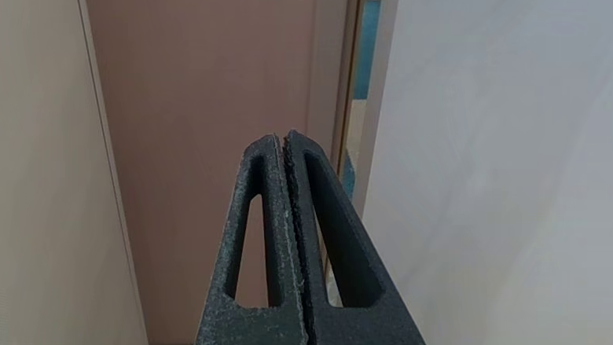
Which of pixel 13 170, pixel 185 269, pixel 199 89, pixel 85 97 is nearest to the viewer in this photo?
pixel 13 170

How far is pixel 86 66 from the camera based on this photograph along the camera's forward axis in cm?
48.6

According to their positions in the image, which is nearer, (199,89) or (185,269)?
(199,89)

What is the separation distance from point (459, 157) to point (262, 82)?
236 mm

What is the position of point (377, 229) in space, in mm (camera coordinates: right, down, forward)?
(80, 66, 611)

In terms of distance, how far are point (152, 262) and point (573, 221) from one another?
0.565 metres

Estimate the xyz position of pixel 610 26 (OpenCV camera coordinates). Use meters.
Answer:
(0.277, -0.135, 0.511)

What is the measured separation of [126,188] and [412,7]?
42.9cm

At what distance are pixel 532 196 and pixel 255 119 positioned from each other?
33.3 centimetres

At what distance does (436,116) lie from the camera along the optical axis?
0.539 metres

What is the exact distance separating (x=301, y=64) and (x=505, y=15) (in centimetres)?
22.1

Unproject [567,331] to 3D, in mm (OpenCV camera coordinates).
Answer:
(366, 227, 779)

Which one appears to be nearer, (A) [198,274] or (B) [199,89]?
(B) [199,89]

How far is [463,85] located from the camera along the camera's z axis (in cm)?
52.3

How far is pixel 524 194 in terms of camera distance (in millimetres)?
615

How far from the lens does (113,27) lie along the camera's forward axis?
1.796ft

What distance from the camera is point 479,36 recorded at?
497 mm

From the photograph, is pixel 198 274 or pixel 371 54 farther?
pixel 198 274

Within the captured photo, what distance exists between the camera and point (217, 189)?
2.274ft

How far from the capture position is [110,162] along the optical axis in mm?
574

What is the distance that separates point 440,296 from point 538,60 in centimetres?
32.6

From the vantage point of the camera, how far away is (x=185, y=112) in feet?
2.036

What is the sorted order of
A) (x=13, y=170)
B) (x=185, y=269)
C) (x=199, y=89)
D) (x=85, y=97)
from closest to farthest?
(x=13, y=170), (x=85, y=97), (x=199, y=89), (x=185, y=269)
